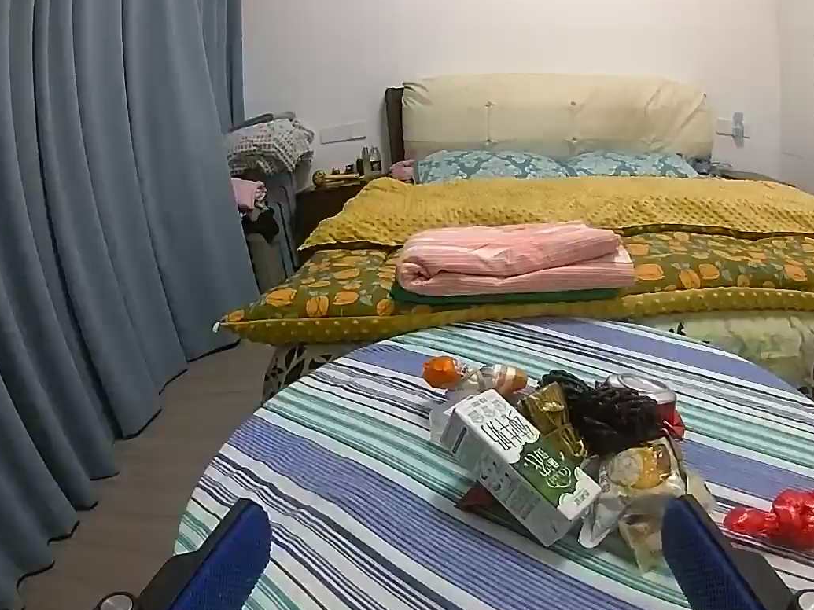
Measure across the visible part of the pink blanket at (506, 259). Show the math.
Physical size: about 33.5 cm
Edges: (397, 264), (628, 254)
Size in the image = sqrt((628 - 397)^2 + (264 - 254)^2) = 231 px
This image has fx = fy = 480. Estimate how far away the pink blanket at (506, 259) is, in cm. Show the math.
Distance = focal length * physical size / size in the image = 480 * 33.5 / 231 = 69.6 cm
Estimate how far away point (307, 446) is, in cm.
46.6
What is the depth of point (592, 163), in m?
2.01
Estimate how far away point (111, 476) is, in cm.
113.1
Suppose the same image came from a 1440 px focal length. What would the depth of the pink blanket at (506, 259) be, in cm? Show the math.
Distance = focal length * physical size / size in the image = 1440 * 33.5 / 231 = 208.8 cm
